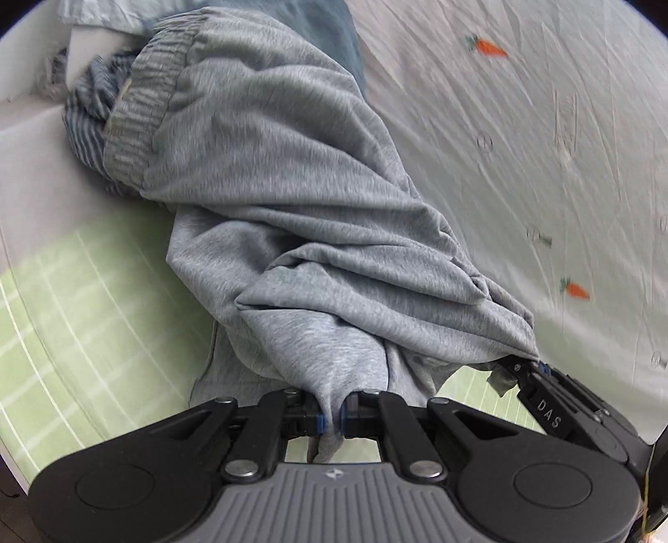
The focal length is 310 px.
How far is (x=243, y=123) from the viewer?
0.14 meters

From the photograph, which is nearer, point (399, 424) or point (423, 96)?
point (399, 424)

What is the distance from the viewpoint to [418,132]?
46.2cm

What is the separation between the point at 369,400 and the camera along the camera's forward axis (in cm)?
10.4

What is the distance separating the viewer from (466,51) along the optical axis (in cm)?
33.5

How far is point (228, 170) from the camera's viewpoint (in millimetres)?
150

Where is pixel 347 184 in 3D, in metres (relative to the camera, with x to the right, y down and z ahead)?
(0.007, -0.060, 0.150)

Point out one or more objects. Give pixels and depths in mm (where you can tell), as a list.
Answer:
- carrot-print sheet [542, 159]: 385 mm
- grey garment [300, 200]
- green mat [83, 301]: 199 mm

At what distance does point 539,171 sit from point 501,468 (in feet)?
1.73

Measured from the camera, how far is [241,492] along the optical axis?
5.2 centimetres

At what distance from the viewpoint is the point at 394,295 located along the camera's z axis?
5.74 inches

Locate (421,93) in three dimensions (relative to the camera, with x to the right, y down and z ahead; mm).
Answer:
(143, -346, 413)

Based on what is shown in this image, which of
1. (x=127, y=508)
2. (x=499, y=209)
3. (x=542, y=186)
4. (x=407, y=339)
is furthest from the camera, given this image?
(x=499, y=209)

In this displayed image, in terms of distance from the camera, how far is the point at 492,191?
18.42 inches

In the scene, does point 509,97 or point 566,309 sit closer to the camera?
point 509,97

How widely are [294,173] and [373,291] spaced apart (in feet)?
0.24

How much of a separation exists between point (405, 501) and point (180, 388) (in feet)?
0.73
